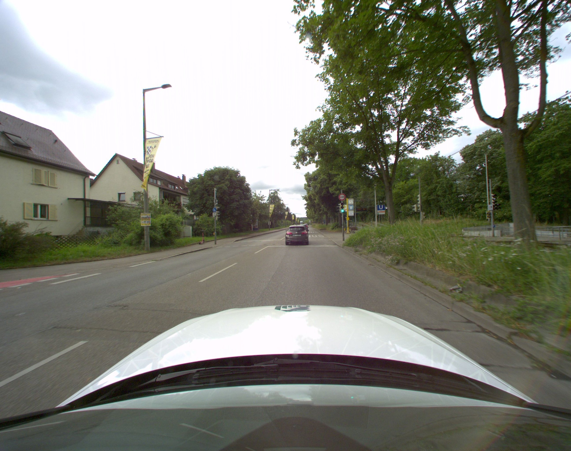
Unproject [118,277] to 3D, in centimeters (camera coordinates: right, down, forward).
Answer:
(-582, 178, 727)

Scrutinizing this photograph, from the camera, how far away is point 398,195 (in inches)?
1794

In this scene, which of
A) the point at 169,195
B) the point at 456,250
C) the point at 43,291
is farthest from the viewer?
the point at 169,195

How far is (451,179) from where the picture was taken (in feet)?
94.7

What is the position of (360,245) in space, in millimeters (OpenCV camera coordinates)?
(3836, 1125, 11526)

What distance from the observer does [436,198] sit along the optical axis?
102 ft

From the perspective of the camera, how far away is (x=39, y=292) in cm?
569

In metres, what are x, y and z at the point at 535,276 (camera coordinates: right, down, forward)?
(3.56, 0.75, 3.10)

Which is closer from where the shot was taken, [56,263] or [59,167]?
[56,263]

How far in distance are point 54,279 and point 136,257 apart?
16.8 ft

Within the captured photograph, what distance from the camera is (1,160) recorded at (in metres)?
15.8

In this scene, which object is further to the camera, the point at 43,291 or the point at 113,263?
the point at 113,263

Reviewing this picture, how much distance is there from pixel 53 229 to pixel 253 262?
71.4ft

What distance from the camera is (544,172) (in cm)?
1920

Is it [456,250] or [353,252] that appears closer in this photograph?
[456,250]

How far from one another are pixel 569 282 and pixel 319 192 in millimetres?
30675

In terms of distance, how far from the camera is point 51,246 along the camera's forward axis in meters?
10.9

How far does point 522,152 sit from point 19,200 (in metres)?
29.1

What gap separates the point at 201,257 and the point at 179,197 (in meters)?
29.0

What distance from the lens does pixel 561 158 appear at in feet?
67.3

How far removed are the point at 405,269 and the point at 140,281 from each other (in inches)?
304

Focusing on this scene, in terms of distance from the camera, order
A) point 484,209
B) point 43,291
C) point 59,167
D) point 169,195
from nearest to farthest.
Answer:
1. point 43,291
2. point 59,167
3. point 484,209
4. point 169,195

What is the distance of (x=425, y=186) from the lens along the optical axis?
120 feet
